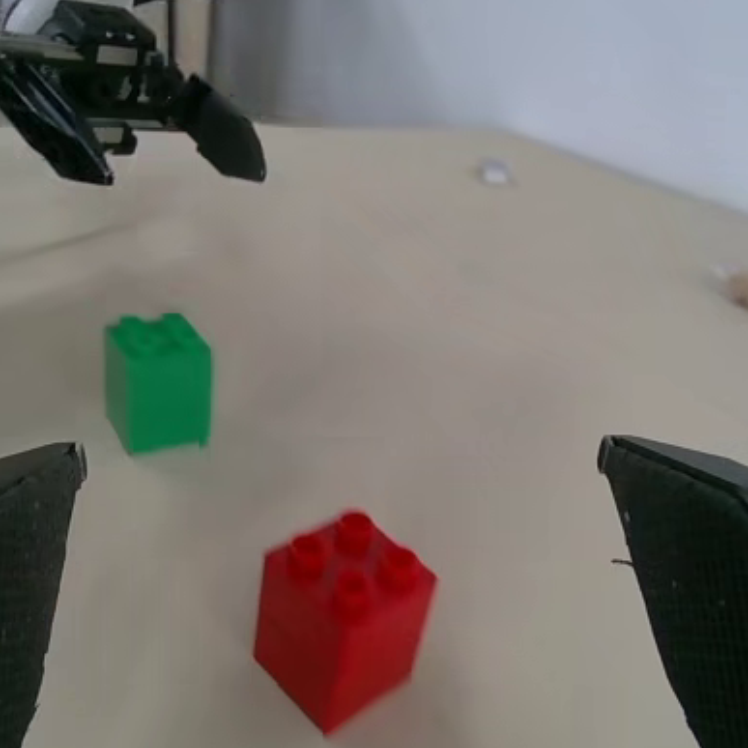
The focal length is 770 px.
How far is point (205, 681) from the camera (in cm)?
19.8
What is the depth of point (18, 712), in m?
0.08
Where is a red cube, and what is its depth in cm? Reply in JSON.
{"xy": [343, 615], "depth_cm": 17.3}
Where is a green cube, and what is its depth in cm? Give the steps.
Location: (161, 381)
Edges: (159, 316), (159, 451)
Span in the image = 451 - 316 = 135 px
Real span ~ 5.0 cm
Distance = focal length * real span / span in the image = 770 * 5.0 / 135 = 28.5 cm
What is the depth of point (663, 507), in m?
0.09
